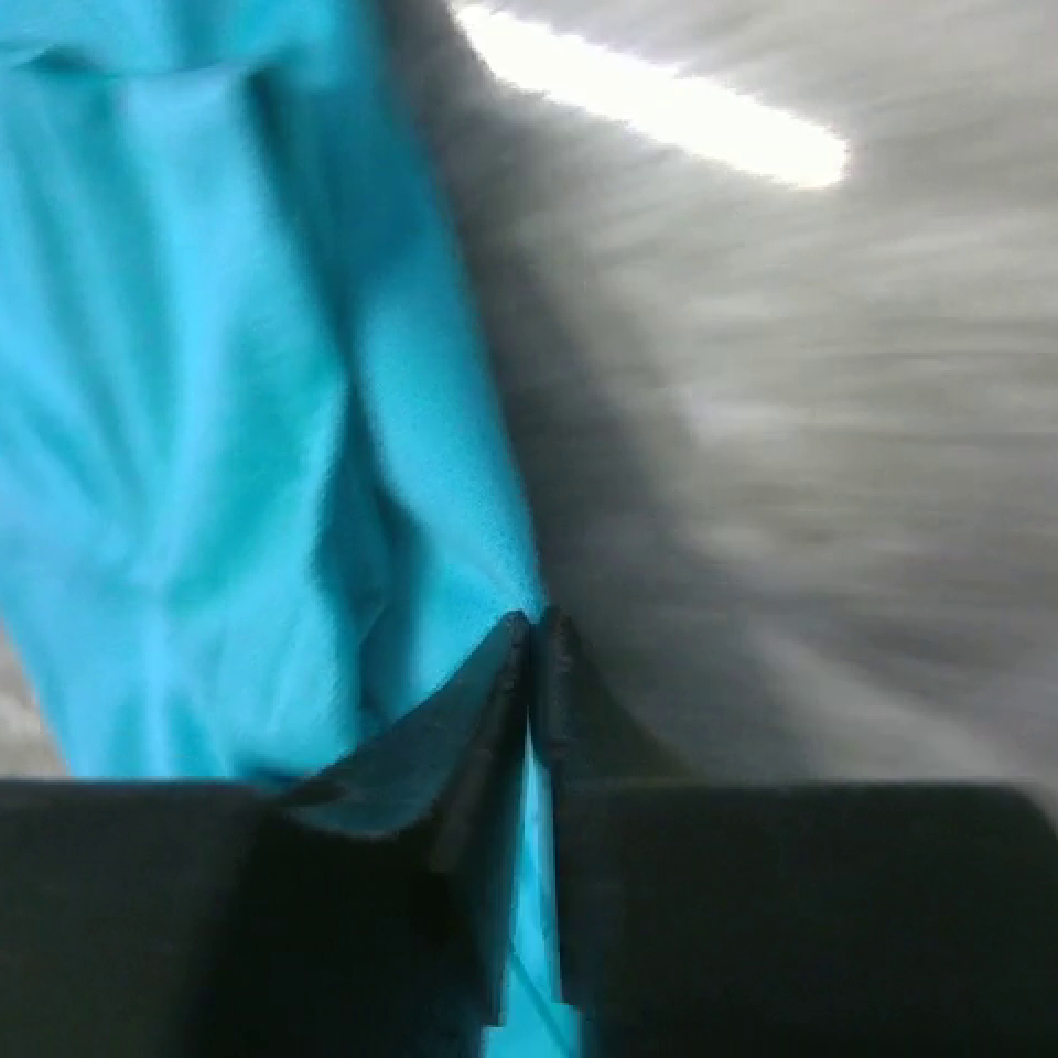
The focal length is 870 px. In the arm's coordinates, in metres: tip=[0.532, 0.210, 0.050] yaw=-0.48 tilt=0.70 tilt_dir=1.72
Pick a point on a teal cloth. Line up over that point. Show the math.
Teal cloth: at (162, 325)
Where the gripper would land: (609, 573)
Error right in the picture ≈ -0.105 m
Error up in the picture ≈ 0.046 m
Picture right, in the arm's axes = (cos(yaw), sin(yaw)) = (cos(-0.48), sin(-0.48)) = (0.887, -0.462)
Picture up, in the arm's axes = (-sin(yaw), cos(yaw)) = (0.462, 0.887)
Move = error right × picture right + error up × picture up = -0.105 × (0.887, -0.462) + 0.046 × (0.462, 0.887) = (-0.072, 0.089) m
Target = tip + move = (0.532, 0.210) + (-0.072, 0.089) = (0.460, 0.299) m
Length of the move = √((-0.072)² + 0.089²) = 0.114 m
Lined up before the move (within 0.02 m)? 0.114 ≥ 0.02, so no
